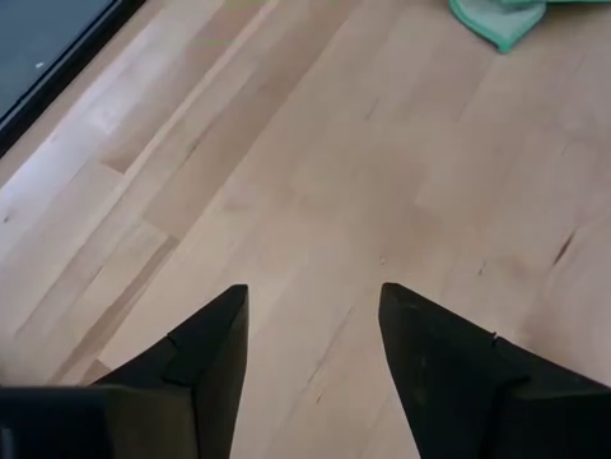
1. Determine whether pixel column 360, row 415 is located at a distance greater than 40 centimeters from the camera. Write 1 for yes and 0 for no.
0
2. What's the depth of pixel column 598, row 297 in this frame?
26.1 centimeters
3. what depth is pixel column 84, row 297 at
31.5 centimeters
